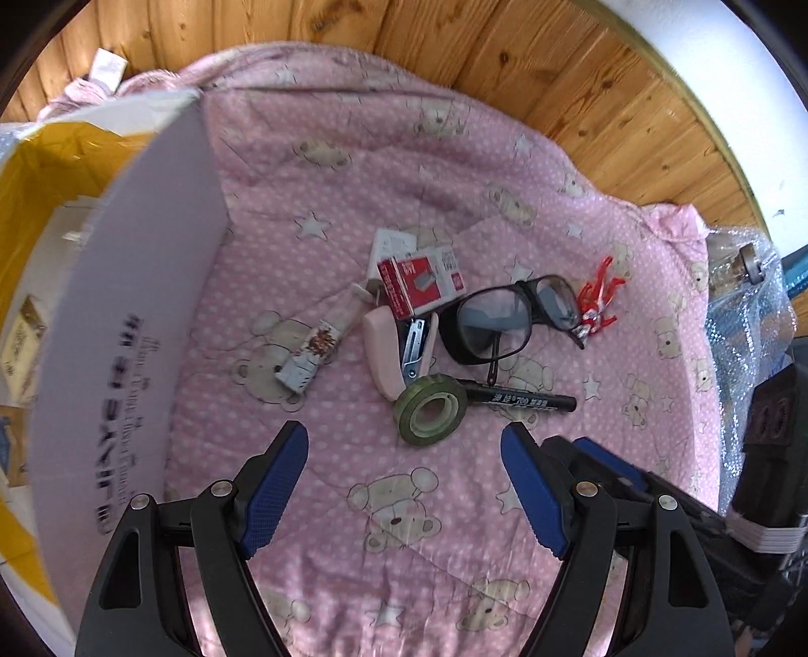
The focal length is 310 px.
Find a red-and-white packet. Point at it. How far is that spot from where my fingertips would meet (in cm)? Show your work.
Where the fingertips would meet: at (403, 422), depth ≈ 13.1 cm
Red-and-white packet: at (424, 279), depth ≈ 18.9 cm
Forward = object depth − fingertip depth = 18.9 − 13.1 = 5.8 cm
Right of the fingertips ≈ 1.3 cm
Down from the fingertips ≈ -7.4 cm
Distance = √(forward² + right² + down²) = √(5.8² + 1.3² + (-7.4)²) = 9.5 cm
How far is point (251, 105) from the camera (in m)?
0.209
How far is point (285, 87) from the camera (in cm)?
21.7
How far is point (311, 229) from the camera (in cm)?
21.4
